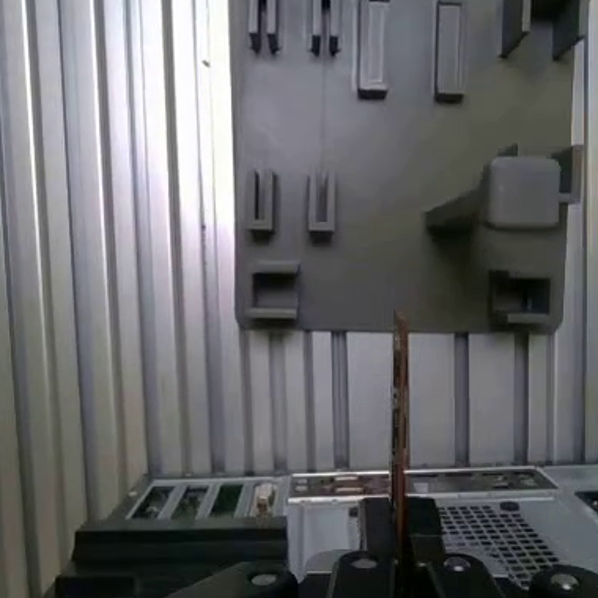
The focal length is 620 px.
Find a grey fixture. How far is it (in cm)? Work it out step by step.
Location: (392, 151)
Endpoints: (234, 146), (582, 154)
Apparent size = sqrt((582 - 234)^2 + (154 - 146)^2) = 348 px
True size: about 20.1 cm
Distance = focal length * true size / apparent size = 620 * 20.1 / 348 = 35.8 cm
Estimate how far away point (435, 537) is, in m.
0.14
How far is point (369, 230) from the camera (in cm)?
38.0
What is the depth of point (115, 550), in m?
0.25
